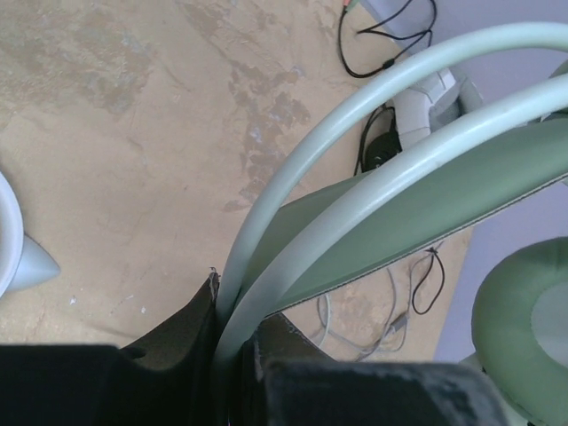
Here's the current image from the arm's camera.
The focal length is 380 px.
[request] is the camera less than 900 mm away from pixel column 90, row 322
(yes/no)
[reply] Yes.
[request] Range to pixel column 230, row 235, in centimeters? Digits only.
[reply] 45.0
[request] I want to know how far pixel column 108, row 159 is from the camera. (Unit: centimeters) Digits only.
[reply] 35.4
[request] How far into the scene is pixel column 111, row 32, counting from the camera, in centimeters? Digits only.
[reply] 34.2
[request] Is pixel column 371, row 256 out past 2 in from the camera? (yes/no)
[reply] Yes.
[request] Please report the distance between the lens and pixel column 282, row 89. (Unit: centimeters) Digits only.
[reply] 47.0
